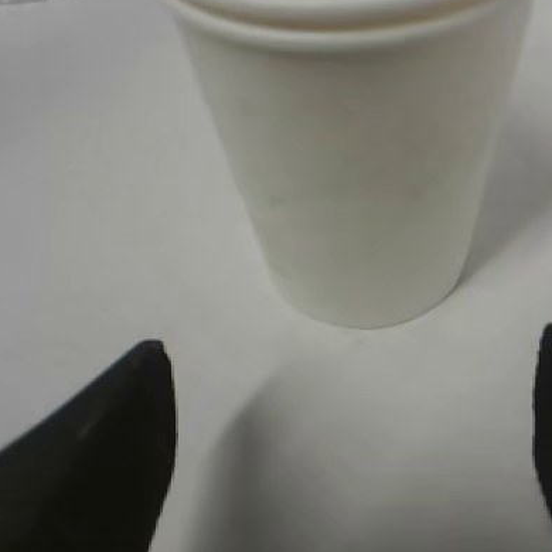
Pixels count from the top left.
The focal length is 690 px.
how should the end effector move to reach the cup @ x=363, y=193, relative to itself right 0.1 inches, then up 1.1 inches, then forward 0.7 inches
